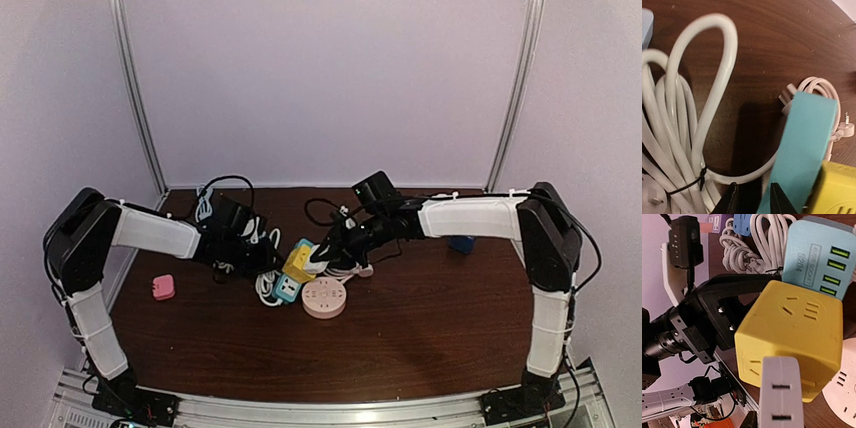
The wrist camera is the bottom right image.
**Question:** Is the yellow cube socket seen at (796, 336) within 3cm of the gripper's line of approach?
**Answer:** No

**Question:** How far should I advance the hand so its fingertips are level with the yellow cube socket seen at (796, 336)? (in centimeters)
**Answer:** 2.1cm

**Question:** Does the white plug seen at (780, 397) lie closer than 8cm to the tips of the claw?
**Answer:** Yes

